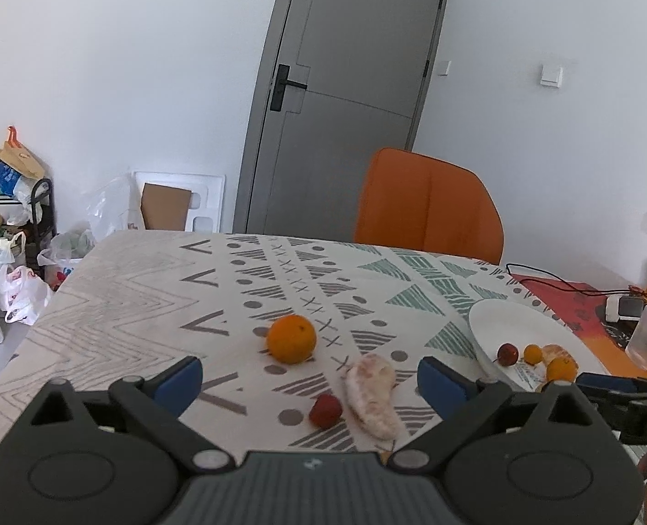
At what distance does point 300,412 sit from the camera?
0.230 m

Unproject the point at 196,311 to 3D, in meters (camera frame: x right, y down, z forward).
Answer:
(-0.121, 0.046, 0.307)

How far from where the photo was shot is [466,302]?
0.454 meters

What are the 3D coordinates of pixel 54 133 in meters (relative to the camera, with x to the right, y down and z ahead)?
(-1.295, -0.654, 1.185)

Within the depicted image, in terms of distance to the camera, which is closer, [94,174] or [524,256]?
[524,256]

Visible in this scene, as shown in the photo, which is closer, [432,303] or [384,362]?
[384,362]

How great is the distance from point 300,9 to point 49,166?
1437mm

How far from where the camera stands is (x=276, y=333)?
270 mm

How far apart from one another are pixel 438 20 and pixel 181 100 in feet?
4.657

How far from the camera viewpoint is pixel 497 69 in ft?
3.761

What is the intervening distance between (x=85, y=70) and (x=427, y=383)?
70.47 inches

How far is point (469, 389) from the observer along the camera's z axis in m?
0.097

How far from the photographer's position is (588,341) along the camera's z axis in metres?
0.455

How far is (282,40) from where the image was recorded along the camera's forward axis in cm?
134.8

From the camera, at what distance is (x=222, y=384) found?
0.233m

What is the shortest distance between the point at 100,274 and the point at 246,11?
1501 millimetres
